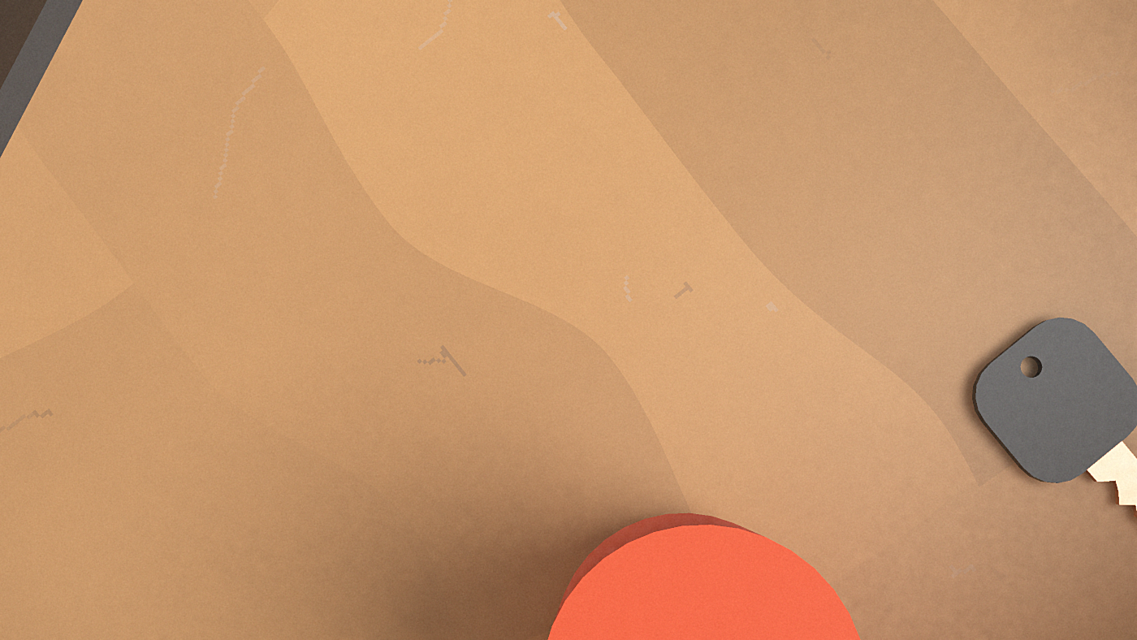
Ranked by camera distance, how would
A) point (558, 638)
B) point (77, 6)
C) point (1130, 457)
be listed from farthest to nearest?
1. point (1130, 457)
2. point (558, 638)
3. point (77, 6)

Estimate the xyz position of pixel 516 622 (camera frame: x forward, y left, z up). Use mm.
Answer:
(358, 10, -56)

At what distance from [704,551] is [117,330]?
5.39 inches

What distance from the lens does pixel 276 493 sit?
361mm

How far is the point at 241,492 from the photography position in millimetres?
361

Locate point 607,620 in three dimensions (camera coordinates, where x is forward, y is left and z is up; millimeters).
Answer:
(283, -6, -44)

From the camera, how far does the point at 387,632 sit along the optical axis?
1.177 ft

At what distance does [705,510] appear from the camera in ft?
1.178

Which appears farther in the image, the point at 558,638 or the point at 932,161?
the point at 932,161

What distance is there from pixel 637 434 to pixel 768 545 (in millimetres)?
80

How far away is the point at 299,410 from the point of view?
362 millimetres

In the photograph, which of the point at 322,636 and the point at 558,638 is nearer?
the point at 558,638

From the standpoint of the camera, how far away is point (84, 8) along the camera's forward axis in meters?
0.369

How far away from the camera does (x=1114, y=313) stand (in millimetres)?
360

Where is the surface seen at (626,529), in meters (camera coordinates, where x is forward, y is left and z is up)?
(0.340, -0.010, -0.037)

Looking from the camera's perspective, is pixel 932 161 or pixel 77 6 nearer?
pixel 77 6

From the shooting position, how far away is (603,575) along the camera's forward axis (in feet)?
0.929

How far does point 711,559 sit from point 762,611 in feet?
0.035

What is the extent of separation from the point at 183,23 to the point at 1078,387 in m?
0.183

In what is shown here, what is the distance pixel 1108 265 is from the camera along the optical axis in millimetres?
361

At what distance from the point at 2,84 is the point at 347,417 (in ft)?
0.534

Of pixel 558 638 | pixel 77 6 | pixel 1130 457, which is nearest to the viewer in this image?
pixel 77 6

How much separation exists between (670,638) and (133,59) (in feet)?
0.533
